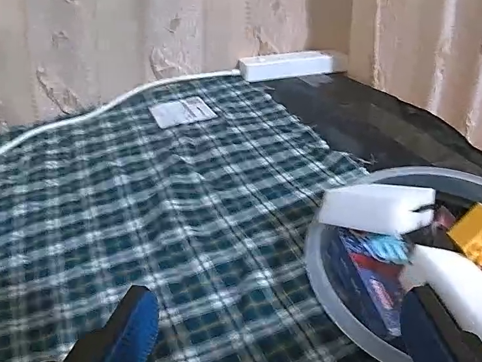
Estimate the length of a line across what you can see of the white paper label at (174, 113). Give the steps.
Real span ≈ 7.7 cm
Endpoints: (154, 117), (207, 107)
Span in pixels = √((207 − 154)² + (117 − 107)²) = 54 px
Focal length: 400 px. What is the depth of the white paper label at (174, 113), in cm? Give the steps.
Distance = focal length × real span ÷ span in pixels = 400 × 7.7 ÷ 54 = 57.0 cm
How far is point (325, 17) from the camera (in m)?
0.652
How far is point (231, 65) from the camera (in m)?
0.641
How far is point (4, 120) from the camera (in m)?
0.493
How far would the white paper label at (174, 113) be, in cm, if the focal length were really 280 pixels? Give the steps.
Distance = focal length × real span ÷ span in pixels = 280 × 7.7 ÷ 54 = 39.9 cm
